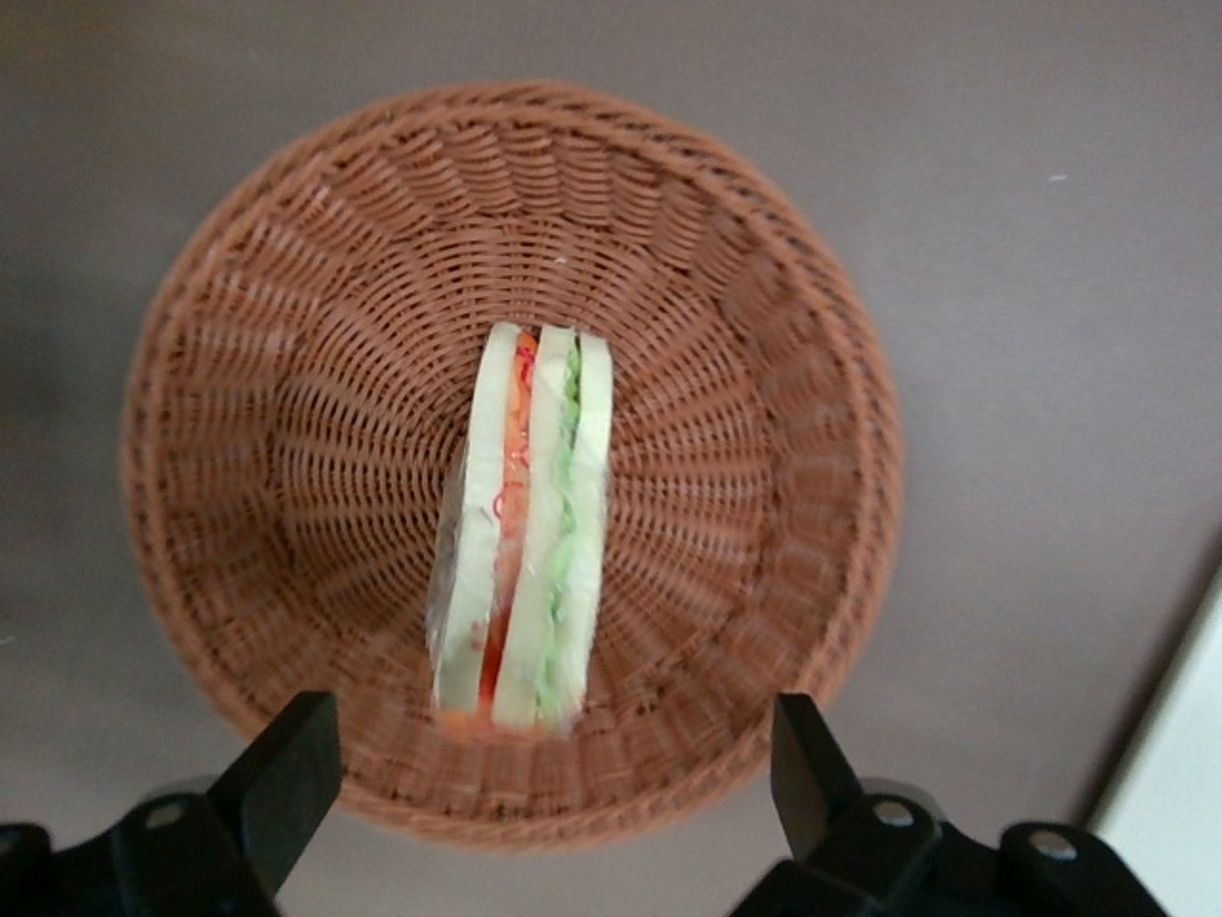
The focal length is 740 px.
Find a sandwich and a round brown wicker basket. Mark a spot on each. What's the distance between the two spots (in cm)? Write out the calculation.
Sandwich: pixel (524, 554), depth ~ 24.1 cm
Round brown wicker basket: pixel (230, 438), depth ~ 30.5 cm
Difference in the image plane ~ 13.6 cm
Depth difference = 30.5 - 24.1 = 6.4 cm
Straight-line distance = sqrt(difference in the image plane**2 + depth difference**2) = sqrt(13.6**2 + 6.4**2) = 15.0 cm
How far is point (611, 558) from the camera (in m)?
0.325
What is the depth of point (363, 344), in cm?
31.3
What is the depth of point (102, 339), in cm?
32.3
